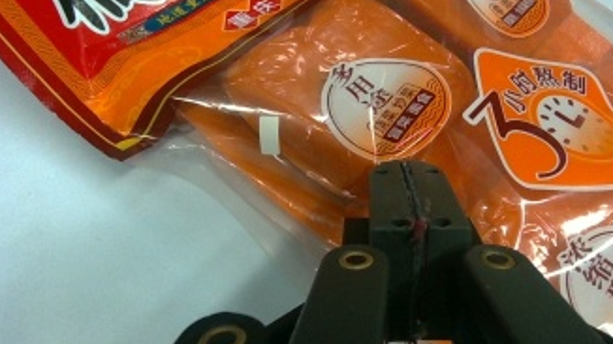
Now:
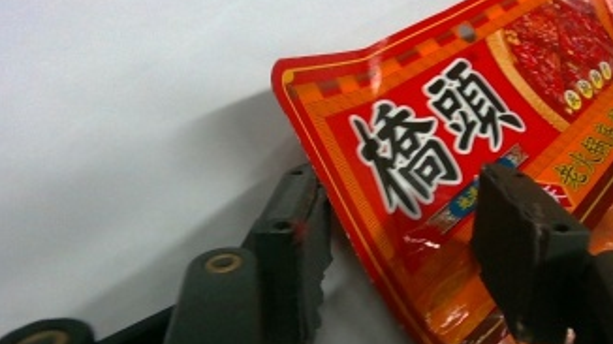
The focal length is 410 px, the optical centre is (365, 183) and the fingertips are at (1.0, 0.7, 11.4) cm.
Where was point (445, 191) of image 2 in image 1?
[143, 10]
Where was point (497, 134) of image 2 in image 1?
out of view
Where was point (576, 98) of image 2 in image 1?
out of view
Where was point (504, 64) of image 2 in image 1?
out of view
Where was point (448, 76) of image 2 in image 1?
out of view
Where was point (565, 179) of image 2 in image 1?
out of view
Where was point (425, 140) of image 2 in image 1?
out of view
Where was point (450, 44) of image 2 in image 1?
out of view
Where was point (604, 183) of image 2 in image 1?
out of view
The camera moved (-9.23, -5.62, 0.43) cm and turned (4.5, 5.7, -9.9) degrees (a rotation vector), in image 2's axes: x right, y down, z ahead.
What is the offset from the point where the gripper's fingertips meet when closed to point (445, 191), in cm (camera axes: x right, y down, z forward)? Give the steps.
Same point in image 1: (143, 10)
Lens distortion: small
Without the rotation = (143, 10) rotated by (-4.5, -5.7, 9.9) degrees = (128, -1)
Parallax in x = 128 - 445 = -317 px
Pixels from centre = 128 - 365 = -237 px
Depth = (focal length * move right - pixels from centre * move ahead) / parallax = (410 * (-9.23) - (-237) * 0.43) / (-317) = (-3784.3 - (-101.91)) / (-317) = -3682.39 / (-317) = 11.6 cm
Right of the camera = (x - centre x) * depth / focal length = (445 - 365) * 11.6 / 410 = 2.3 cm
Down from the camera = (y - centre y) * depth / focal length = (191 - 183) * 11.6 / 410 = 0.2 cm
From the fingertips = (right, down, depth) - fingertips = (2.3, 0.2, 11.6) - (1.0, 0.7, 11.4) = (1.3, -0.5, 0.2) cm
Between the fingers? yes
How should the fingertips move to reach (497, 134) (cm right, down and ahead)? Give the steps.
Same point in image 1: out of view, so can't triangulate
Depth ≈ 13.4 cm
Right of the camera = (x - centre x) * depth / focal length = (497 - 365) * 13.4 / 410 = 4.3 cm
Down from the camera = (y - centre y) * depth / focal length = (134 - 183) * 13.4 / 410 = -1.6 cm
From the fingertips = (right, down, depth) - fingertips = (4.3, -1.6, 13.4) - (1.0, 0.7, 11.4) = (3.3, -2.3, 2.0) cm
Between the fingers? no
